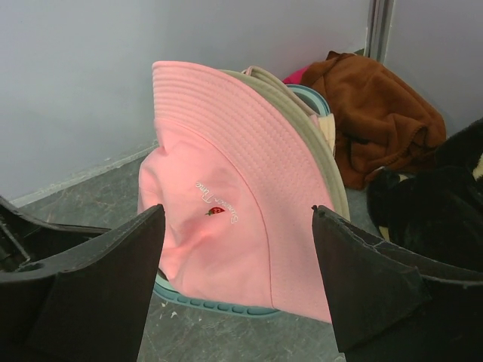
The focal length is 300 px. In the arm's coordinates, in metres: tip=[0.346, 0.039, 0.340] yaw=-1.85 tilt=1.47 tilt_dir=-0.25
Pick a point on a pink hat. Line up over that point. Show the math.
Pink hat: pixel (235, 179)
Spot straight below the gripper: (277, 274)
Error right in the image ≈ -0.025 m
Error up in the image ≈ 0.078 m
Image right, in the arm's axes = (cos(yaw), sin(yaw)) = (cos(-1.85), sin(-1.85)) = (-0.276, -0.961)
Image up, in the arm's axes = (-sin(yaw), cos(yaw)) = (0.961, -0.276)
Move = error right × image right + error up × image up = -0.025 × (-0.276, -0.961) + 0.078 × (0.961, -0.276) = (0.082, 0.002) m
Goal = tip + move = (0.346, 0.039) + (0.082, 0.002) = (0.428, 0.041) m
Length of the move = √(0.082² + 0.002²) = 0.082 m
Lined up before moving (within 0.02 m)? 0.082 ≥ 0.02, so no
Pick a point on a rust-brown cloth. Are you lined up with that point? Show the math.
Rust-brown cloth: pixel (388, 127)
Spot straight below the gripper: (277, 274)
Error right in the image ≈ 0.169 m
Error up in the image ≈ 0.256 m
Image right, in the arm's axes = (cos(yaw), sin(yaw)) = (cos(-1.85), sin(-1.85)) = (-0.276, -0.961)
Image up, in the arm's axes = (-sin(yaw), cos(yaw)) = (0.961, -0.276)
Move = error right × image right + error up × image up = 0.169 × (-0.276, -0.961) + 0.256 × (0.961, -0.276) = (0.199, -0.233) m
Goal = tip + move = (0.346, 0.039) + (0.199, -0.233) = (0.545, -0.194) m
Length of the move = √(0.199² + (-0.233)²) = 0.306 m
Lined up (within 0.02 m)? 0.306 ≥ 0.02, so no
